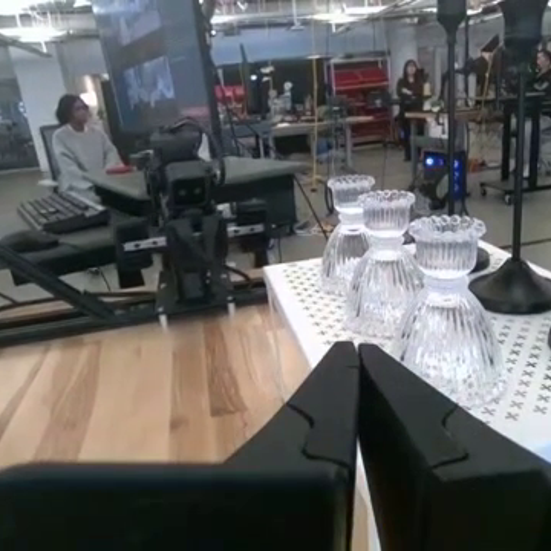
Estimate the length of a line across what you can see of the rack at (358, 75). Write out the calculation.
Physical size ≈ 78.9 cm
Edges: (357, 58), (364, 143)
Size in the image = √((364 − 357)² + (143 − 58)²) = 85 px
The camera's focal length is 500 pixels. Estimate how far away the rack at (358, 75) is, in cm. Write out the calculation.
Depth = focal length × physical size ÷ size in the image = 500 × 78.9 ÷ 85 = 464.1 cm
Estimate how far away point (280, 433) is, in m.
0.07
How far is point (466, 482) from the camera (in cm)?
5.2
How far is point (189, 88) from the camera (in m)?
1.02
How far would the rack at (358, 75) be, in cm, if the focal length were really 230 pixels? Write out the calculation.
Depth = focal length × physical size ÷ size in the image = 230 × 78.9 ÷ 85 = 213.5 cm
